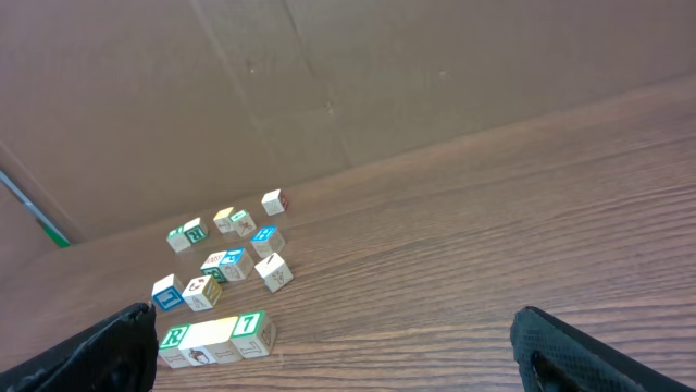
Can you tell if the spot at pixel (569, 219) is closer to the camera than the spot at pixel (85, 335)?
nope
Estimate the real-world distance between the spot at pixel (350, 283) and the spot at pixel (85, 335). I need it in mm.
The actual distance between the spot at pixel (350, 283) and the spot at pixel (85, 335) is close to 323 mm.
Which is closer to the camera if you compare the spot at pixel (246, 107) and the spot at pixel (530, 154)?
In this photo, of the spot at pixel (246, 107) and the spot at pixel (530, 154), the one closer to the camera is the spot at pixel (530, 154).
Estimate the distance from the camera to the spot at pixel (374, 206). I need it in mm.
Along the camera's viewing axis, the spot at pixel (374, 206) is 500 mm out.
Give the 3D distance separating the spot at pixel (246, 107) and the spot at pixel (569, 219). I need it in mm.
A string stretched from the spot at pixel (246, 107) to the spot at pixel (569, 219) would measure 523 mm.
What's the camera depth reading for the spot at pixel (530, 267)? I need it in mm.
The range from the camera to the spot at pixel (530, 267) is 312 mm.
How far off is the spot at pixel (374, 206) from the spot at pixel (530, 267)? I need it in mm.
The Euclidean distance from the spot at pixel (530, 267) to the spot at pixel (374, 206) measures 230 mm.
